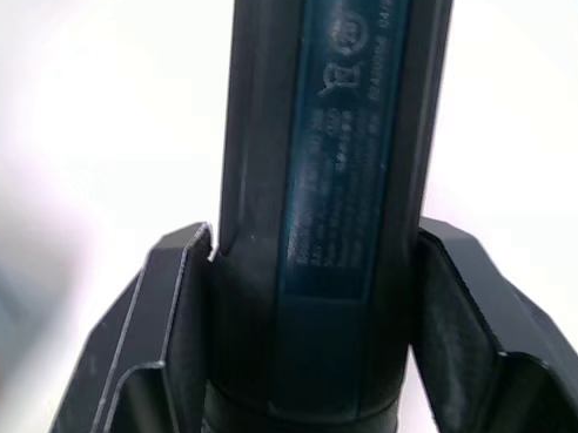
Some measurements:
From where this photo was taken, how far away is the point at x=185, y=405? Report lengths in mm. No need to be exact.
Roughly 66 mm.

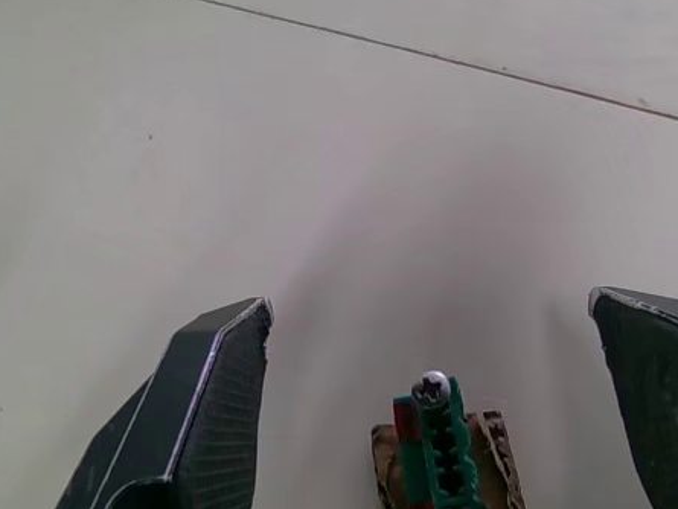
From where this photo was taken, how far away is the point at x=255, y=448? Report lengths in mm. No need to be exact.
Roughly 92 mm.

